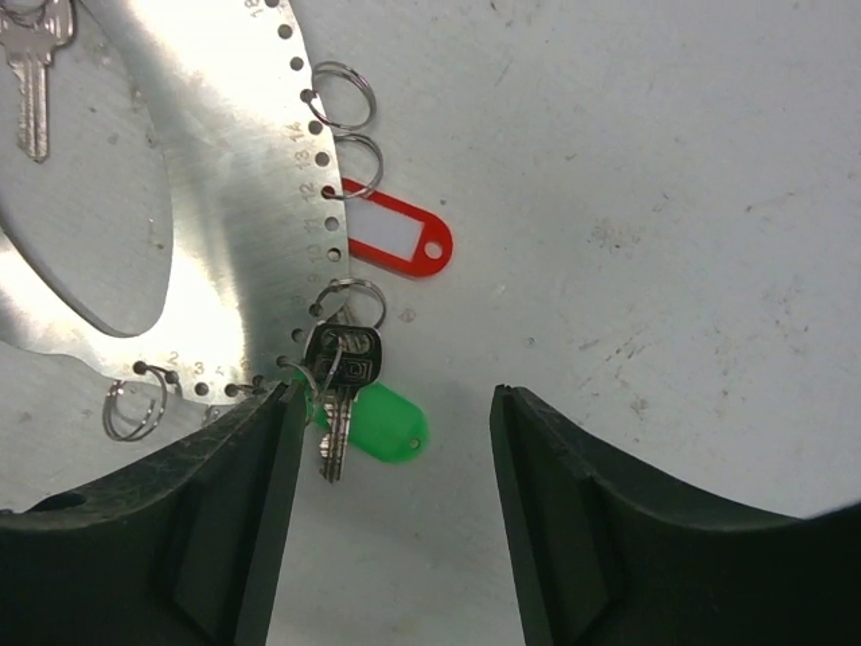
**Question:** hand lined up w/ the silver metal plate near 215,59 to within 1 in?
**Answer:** No.

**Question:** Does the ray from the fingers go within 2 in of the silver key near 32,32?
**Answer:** No.

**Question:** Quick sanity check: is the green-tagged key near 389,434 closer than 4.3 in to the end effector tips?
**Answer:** Yes.

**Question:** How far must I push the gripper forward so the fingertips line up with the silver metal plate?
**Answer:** 3.7 in.

